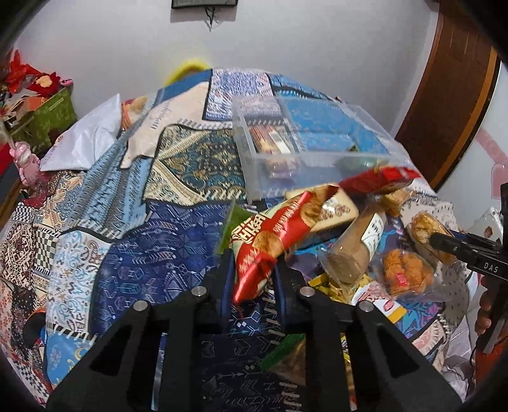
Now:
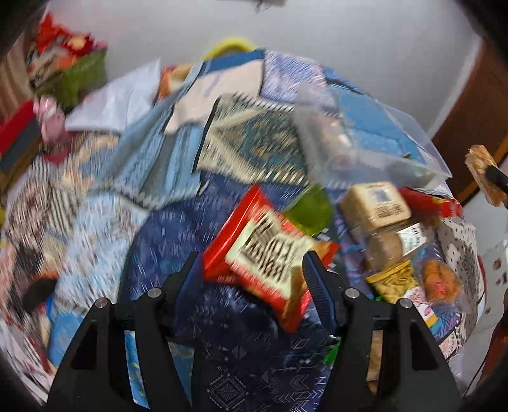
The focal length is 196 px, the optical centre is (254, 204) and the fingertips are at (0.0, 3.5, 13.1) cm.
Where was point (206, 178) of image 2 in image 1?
[150, 208]
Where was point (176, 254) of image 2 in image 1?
[131, 276]
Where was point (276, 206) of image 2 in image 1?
[214, 223]
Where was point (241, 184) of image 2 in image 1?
[183, 207]
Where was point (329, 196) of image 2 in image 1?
[268, 205]
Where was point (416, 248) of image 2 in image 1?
[377, 243]
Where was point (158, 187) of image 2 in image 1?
[117, 220]
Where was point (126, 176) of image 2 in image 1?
[91, 213]
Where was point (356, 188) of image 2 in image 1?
[288, 194]
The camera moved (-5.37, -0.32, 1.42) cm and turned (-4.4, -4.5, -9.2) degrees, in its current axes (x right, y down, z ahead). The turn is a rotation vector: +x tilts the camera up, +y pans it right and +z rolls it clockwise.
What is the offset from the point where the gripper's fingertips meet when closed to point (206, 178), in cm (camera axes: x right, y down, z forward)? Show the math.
Match in image 1: (150, 208)
Lens distortion: too large to triangulate
Depth by eye: about 20.6 cm
Right of the camera: about -5.2 cm
Down from the camera: about -2.8 cm
Offset = (right, down, depth) - fingertips = (-5.2, -2.8, 20.6) - (0.0, 3.5, 13.1) = (-5.2, -6.3, 7.5) cm
If I closed now, would that point be between the fingertips? no
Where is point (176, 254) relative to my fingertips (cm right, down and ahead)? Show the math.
Match in image 1: (131, 276)
Lens distortion: too large to triangulate
Depth by eye: about 16.8 cm
Right of the camera: about -7.3 cm
Down from the camera: about 4.6 cm
Offset = (right, down, depth) - fingertips = (-7.3, 4.6, 16.8) - (0.0, 3.5, 13.1) = (-7.3, 1.1, 3.7) cm
If I closed now, would that point be between the fingertips? no
